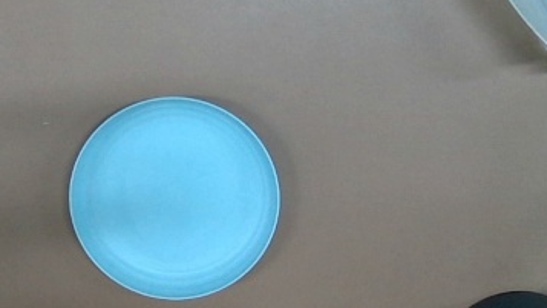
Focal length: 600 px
Were the photo reflected across its horizontal midline, where would the blue plate at pixel 173,181 end up, left or right?
=> left
If an object at the centre and the blue plate at pixel 173,181 were listed from left to right, would the blue plate at pixel 173,181 be listed after or before the centre object?
=> before
